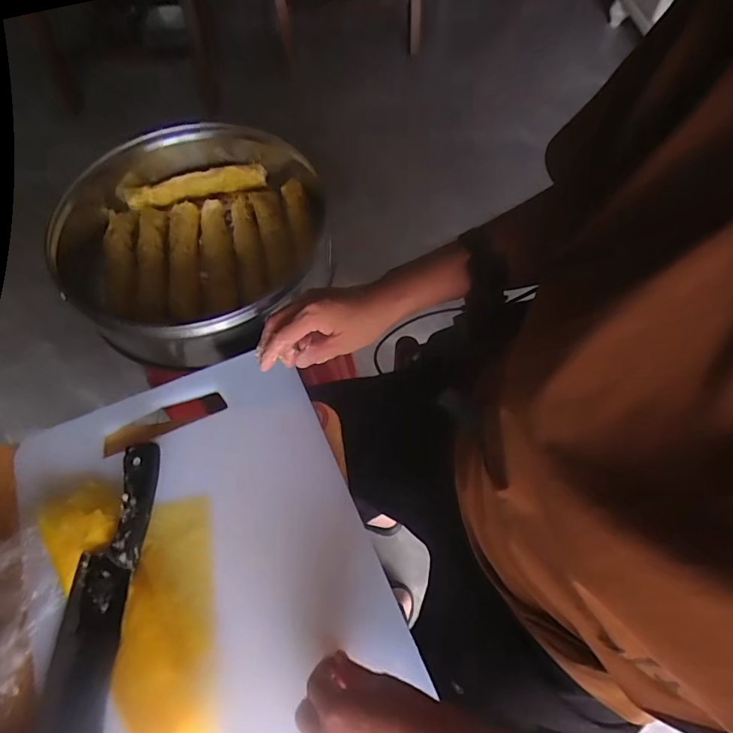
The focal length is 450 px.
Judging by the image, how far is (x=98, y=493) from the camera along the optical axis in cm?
46.9

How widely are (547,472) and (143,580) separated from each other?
0.392 meters

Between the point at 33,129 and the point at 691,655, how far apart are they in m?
2.139

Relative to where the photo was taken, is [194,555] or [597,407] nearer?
[597,407]

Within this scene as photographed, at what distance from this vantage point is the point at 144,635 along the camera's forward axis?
1.309 ft

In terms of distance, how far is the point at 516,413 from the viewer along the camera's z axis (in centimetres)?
27.9

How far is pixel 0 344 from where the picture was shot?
1.394 m

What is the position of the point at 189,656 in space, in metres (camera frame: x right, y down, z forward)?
(-0.155, 0.254, 0.394)

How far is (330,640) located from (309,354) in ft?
0.889

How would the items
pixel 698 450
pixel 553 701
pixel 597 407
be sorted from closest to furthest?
pixel 698 450 → pixel 597 407 → pixel 553 701

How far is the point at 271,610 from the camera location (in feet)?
1.405

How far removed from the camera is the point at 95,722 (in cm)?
38.8

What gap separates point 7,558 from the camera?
0.448m

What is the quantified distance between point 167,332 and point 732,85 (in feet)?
1.749

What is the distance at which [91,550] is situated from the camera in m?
0.446

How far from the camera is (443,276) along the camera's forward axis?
428mm

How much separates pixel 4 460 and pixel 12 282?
1.291 meters

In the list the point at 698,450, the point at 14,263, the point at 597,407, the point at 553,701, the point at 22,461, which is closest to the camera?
the point at 698,450

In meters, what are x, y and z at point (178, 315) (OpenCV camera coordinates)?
(-0.273, -0.074, 0.652)

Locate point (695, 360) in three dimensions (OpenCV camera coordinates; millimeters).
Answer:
(149, -3, 203)

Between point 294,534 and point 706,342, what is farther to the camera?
point 294,534

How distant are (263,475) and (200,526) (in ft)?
0.262

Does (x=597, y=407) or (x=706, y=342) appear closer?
(x=706, y=342)
